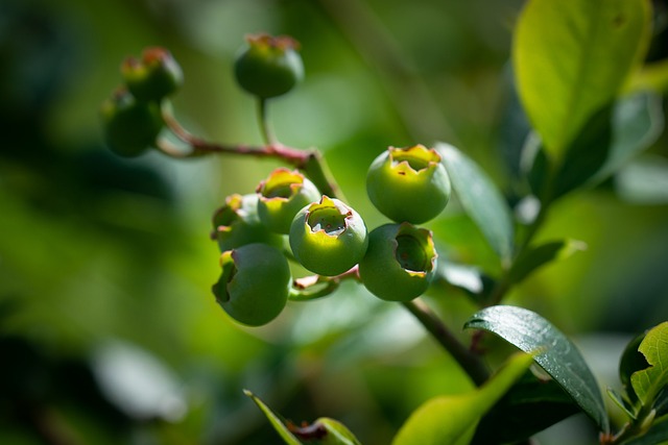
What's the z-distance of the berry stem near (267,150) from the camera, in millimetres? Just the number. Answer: 172
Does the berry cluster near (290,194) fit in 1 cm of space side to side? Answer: No.
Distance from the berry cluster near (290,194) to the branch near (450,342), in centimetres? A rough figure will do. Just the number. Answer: 3
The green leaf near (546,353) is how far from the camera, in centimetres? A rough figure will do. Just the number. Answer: 15
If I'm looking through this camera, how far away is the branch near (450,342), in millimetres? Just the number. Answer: 159
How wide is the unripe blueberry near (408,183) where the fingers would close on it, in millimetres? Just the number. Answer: 10
